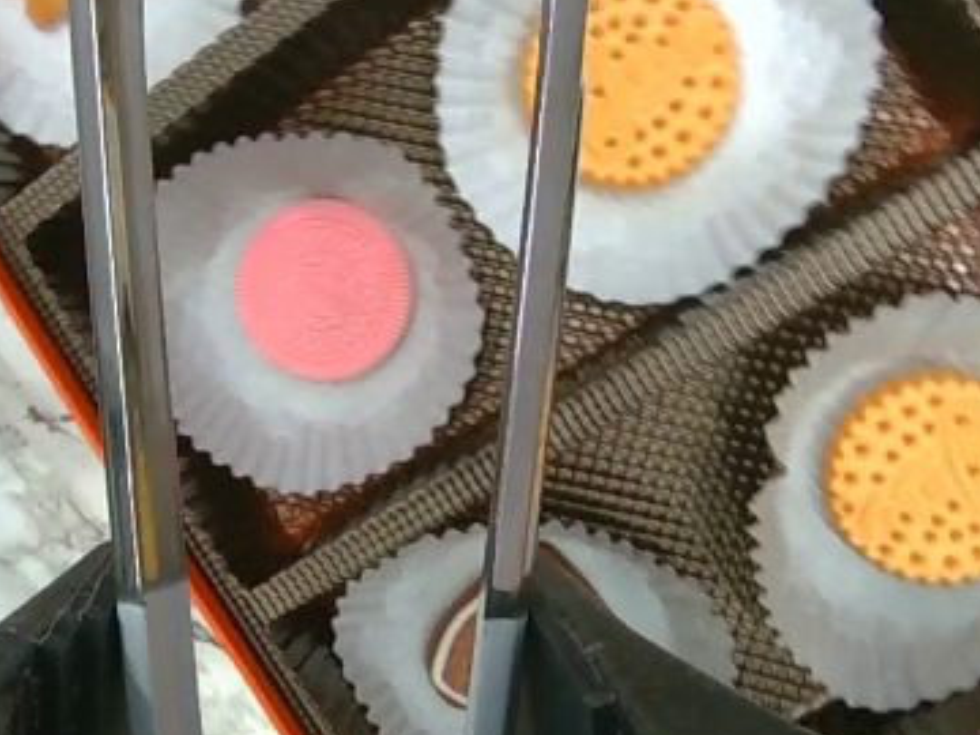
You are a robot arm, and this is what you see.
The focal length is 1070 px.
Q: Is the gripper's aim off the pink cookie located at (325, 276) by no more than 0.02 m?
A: no
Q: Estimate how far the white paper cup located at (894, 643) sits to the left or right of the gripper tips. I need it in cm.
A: right by 12.8 cm
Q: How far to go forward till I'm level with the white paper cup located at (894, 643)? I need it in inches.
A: about 1.6 in
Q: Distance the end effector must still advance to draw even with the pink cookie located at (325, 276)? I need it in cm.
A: about 11.7 cm
